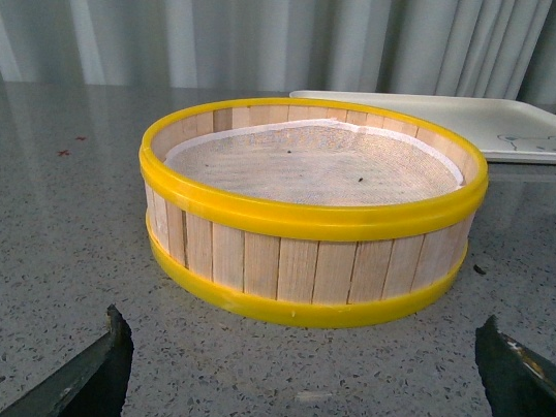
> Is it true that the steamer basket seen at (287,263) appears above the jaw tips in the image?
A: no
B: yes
B: yes
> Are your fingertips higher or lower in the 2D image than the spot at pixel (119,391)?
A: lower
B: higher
B: higher
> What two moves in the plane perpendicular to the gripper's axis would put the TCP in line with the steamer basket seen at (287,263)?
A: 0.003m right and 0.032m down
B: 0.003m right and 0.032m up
A: 0.003m right and 0.032m down
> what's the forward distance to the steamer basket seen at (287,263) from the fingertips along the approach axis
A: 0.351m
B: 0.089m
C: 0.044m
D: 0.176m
B: 0.089m
